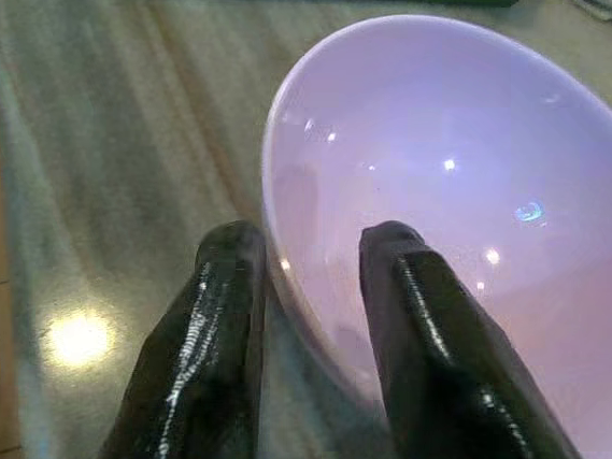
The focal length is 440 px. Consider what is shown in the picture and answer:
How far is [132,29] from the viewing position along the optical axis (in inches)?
7.24

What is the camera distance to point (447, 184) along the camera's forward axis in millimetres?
170

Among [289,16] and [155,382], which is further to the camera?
[289,16]

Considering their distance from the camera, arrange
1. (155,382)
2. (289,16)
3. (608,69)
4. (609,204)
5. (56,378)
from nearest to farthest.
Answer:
(155,382)
(56,378)
(609,204)
(289,16)
(608,69)

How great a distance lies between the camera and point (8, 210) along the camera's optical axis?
142 millimetres

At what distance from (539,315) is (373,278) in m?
0.10

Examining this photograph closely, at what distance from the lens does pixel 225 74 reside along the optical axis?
0.611 feet

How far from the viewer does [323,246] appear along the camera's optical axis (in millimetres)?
159

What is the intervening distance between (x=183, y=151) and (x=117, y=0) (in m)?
0.08

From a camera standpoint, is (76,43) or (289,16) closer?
(76,43)

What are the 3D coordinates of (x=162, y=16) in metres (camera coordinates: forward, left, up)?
(0.191, 0.064, 0.095)

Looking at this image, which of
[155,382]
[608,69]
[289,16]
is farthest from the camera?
[608,69]

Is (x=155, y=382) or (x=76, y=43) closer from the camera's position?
(x=155, y=382)

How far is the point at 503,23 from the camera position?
256mm

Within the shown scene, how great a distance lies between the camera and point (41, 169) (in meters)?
0.15

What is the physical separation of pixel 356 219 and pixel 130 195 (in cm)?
8.2

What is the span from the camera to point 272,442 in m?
0.13

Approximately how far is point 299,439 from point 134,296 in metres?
0.07

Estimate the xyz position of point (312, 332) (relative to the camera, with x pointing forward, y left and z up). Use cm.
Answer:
(11.1, -0.2, -2.6)

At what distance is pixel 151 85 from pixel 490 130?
0.444 ft

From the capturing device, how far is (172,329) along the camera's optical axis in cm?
6.5

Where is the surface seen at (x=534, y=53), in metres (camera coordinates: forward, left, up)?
(0.149, -0.079, 0.061)

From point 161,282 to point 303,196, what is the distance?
0.184 feet
